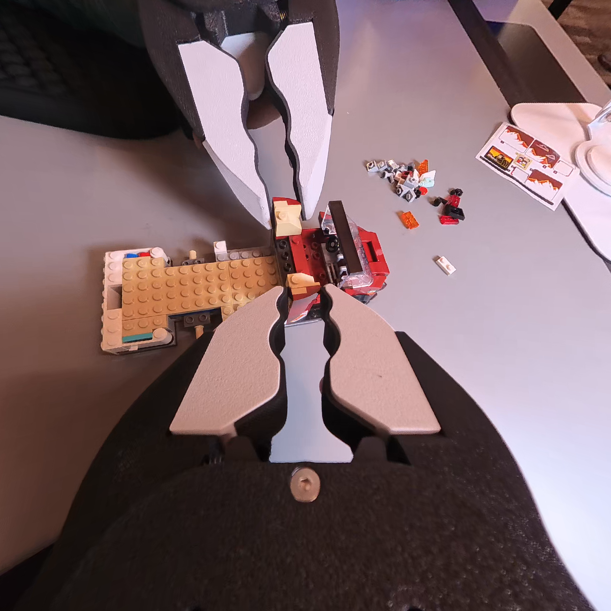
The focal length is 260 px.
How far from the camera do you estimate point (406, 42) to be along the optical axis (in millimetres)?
335

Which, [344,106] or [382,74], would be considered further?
[382,74]

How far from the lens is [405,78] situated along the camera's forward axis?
30.8 centimetres

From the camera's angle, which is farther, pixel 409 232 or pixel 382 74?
pixel 382 74

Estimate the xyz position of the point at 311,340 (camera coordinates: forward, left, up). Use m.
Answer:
(0.185, -0.004, -0.025)

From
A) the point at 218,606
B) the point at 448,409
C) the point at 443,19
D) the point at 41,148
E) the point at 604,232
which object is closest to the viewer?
the point at 218,606

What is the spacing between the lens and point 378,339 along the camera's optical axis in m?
0.09

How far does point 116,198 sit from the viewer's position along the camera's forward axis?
0.20m

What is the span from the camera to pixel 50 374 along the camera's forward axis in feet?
0.51

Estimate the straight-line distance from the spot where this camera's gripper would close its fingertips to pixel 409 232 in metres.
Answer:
0.14

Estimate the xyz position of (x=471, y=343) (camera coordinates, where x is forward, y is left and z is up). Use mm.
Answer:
(203, -131, -30)

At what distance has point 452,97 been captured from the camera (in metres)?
0.31

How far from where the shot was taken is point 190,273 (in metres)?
0.17

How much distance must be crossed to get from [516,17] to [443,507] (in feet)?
2.23

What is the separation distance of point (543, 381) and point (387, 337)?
197mm

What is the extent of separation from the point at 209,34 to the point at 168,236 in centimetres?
12.1

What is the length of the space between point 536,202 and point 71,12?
0.47 m

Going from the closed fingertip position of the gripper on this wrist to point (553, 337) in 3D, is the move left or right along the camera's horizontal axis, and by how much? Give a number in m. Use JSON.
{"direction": "right", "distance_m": 0.209}

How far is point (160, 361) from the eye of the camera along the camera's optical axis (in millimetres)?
166

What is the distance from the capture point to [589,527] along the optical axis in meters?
0.17

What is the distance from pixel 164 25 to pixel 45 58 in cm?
18.8

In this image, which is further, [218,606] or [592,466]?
[592,466]

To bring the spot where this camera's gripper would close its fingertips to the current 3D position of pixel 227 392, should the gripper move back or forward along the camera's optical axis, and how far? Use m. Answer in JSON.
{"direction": "back", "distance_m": 0.072}

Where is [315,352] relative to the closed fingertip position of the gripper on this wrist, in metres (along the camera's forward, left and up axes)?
(0.038, -0.007, -0.042)

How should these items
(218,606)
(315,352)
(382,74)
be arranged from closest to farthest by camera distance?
(218,606) → (315,352) → (382,74)

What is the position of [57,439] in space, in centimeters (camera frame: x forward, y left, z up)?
(14.4, 14.0, -7.5)

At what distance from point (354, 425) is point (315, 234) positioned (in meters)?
0.13
